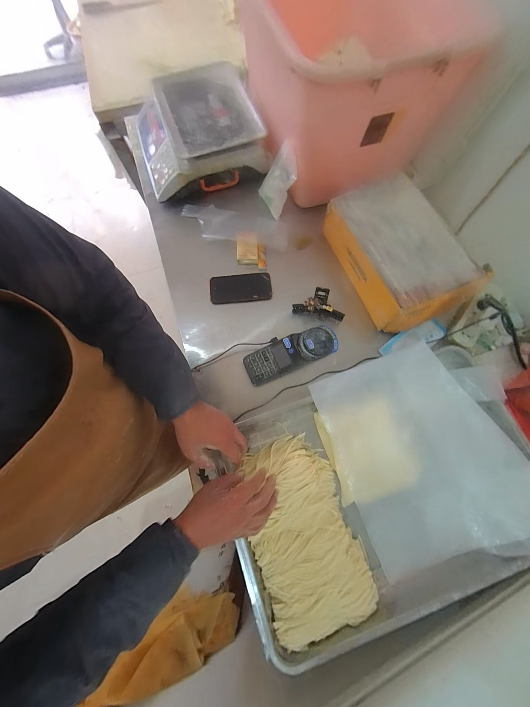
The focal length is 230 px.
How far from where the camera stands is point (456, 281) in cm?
47.2

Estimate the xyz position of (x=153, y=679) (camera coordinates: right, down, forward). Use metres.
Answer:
(-0.250, 0.734, 0.522)

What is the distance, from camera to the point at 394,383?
18.85 inches

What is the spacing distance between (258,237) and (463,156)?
54.4cm

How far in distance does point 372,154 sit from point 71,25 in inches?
97.98

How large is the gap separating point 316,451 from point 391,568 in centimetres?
24.2

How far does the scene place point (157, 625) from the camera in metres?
0.581

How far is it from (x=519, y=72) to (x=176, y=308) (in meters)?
0.837

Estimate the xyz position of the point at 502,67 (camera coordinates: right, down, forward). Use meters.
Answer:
(0.448, -0.541, 0.437)

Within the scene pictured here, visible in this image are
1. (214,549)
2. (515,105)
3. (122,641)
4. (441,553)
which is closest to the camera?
(122,641)

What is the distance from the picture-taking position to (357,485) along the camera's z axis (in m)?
0.463

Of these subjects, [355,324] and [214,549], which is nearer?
[355,324]

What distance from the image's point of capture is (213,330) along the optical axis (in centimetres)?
57.5

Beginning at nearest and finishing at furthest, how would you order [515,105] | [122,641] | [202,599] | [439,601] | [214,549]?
[122,641] → [439,601] → [515,105] → [202,599] → [214,549]

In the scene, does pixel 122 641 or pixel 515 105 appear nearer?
pixel 122 641

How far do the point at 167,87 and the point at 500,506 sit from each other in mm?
1277

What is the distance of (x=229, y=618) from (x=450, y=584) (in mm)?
520

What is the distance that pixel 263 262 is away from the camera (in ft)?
2.031

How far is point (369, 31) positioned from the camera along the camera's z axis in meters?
0.730

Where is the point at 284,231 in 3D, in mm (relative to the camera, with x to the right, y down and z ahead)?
(56, -342, 648)

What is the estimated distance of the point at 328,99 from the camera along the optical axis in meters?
0.434

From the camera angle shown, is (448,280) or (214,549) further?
(214,549)

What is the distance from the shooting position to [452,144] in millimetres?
560
